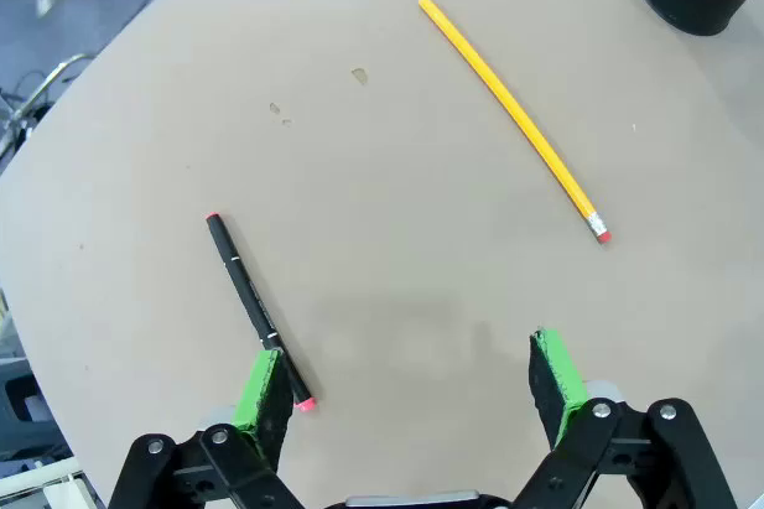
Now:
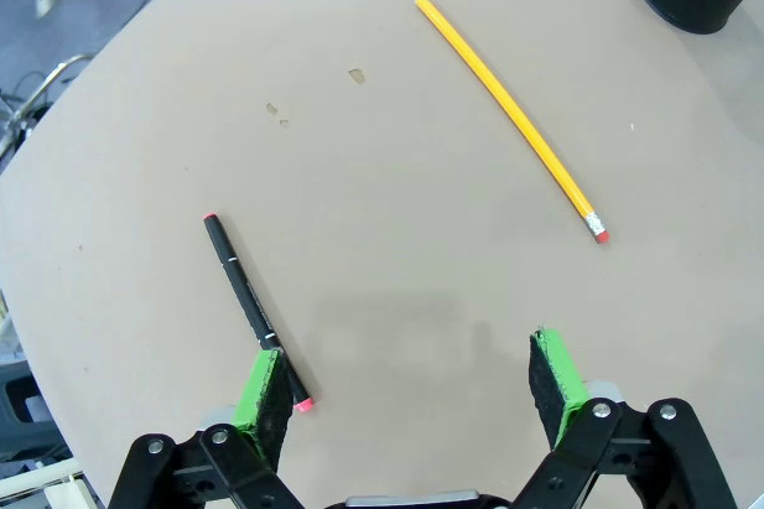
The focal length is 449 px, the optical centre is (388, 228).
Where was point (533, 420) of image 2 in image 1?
[533, 420]
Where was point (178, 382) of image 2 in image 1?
[180, 381]
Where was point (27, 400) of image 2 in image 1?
[27, 399]
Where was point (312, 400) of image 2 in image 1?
[314, 400]
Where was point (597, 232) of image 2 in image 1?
[599, 232]
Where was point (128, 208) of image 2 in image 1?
[129, 207]
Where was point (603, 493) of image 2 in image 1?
[603, 493]
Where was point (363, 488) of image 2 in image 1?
[363, 488]
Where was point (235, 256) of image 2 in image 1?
[238, 256]
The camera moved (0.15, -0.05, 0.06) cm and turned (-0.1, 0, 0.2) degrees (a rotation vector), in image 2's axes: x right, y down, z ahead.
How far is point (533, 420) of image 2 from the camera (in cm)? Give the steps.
In image 1: (533, 420)
Lens distortion: too large to triangulate
Depth: about 22.9 cm
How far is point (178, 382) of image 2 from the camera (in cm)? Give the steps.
In image 1: (180, 381)
Lens distortion: too large to triangulate
Depth: about 26.7 cm
